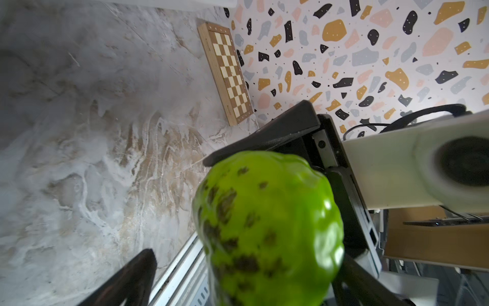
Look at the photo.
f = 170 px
Input: vertical offset of the round bright green custard apple from the tool axis in the gripper's own frame?
Output: 0.044 metres up
Input: How far does the round bright green custard apple sit to either side of the jaws?
Output: 0.009 metres right
